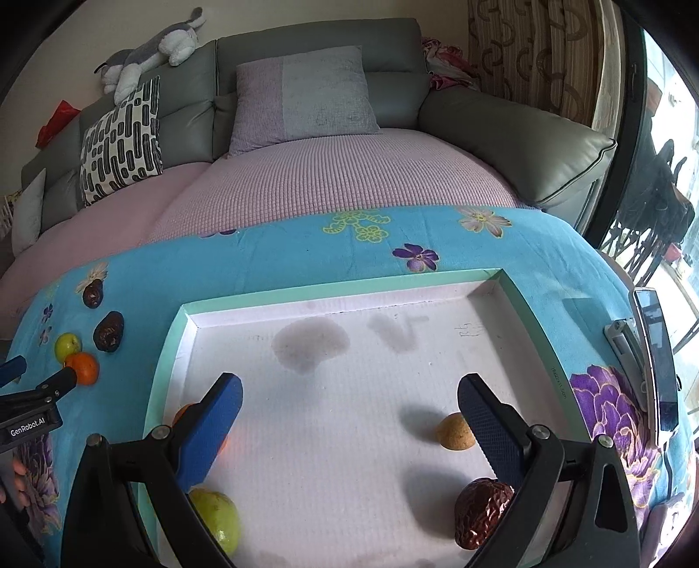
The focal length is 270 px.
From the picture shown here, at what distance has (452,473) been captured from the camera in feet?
0.442

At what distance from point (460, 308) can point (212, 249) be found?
0.296 meters

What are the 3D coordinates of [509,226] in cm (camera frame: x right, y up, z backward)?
(22.4, 10.2, -31.3)

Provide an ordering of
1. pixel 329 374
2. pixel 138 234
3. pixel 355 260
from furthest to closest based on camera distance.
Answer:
pixel 138 234
pixel 355 260
pixel 329 374

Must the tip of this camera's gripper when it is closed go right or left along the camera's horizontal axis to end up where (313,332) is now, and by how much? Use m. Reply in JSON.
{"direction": "left", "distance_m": 0.029}

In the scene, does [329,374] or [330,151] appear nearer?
[329,374]

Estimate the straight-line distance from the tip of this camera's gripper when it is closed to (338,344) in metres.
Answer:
0.079

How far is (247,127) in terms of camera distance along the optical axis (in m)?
0.566

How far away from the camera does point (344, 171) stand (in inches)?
16.87

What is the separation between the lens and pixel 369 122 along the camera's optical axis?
59.4 centimetres

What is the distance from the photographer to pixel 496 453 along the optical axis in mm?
70

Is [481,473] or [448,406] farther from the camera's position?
[448,406]

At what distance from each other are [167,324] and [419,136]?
697 mm

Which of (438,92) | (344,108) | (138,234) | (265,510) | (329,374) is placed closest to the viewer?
(265,510)

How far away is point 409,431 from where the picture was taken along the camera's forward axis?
158mm

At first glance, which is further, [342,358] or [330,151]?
[330,151]

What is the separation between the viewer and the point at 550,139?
342mm

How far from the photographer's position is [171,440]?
60 millimetres

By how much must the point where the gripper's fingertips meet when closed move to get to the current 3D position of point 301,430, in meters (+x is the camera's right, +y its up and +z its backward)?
(-0.032, -0.050, -0.033)

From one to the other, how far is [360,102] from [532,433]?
765mm

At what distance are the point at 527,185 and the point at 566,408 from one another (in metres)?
0.431

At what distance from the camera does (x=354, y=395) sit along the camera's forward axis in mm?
178

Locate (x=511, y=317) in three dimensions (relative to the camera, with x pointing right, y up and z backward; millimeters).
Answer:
(145, -15, -205)

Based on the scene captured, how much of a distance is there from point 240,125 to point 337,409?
733 mm

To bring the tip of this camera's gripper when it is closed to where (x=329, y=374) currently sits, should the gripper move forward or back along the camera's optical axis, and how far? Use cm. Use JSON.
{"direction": "forward", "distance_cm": 6.2}

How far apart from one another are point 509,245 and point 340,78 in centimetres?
64.5

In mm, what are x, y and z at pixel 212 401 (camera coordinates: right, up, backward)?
(-49, -37, -84)
